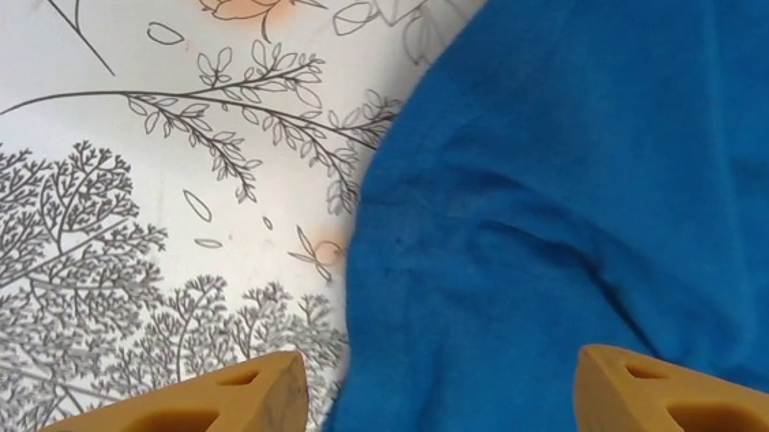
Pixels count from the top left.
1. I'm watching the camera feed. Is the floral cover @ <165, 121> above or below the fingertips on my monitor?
In the picture, the floral cover @ <165, 121> is above the fingertips.
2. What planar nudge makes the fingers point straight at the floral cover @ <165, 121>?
Move 2.4 in to the left and 1.3 in up to align with the floral cover @ <165, 121>.
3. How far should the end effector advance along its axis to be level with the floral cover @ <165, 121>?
The floral cover @ <165, 121> is 1.6 in ahead.
